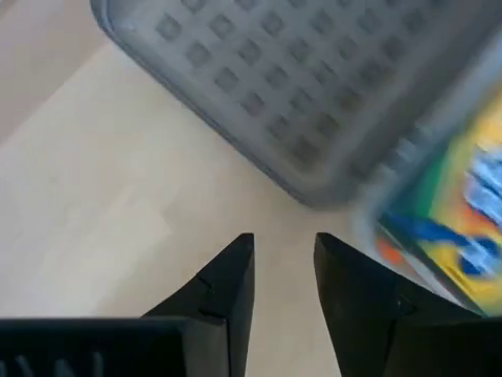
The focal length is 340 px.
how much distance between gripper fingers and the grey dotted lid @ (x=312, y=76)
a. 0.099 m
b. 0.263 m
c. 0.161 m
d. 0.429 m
a.
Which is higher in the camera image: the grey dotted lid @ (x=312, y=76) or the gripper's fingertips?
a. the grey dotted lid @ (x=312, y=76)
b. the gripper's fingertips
a.
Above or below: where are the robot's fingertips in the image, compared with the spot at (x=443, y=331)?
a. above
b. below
a.
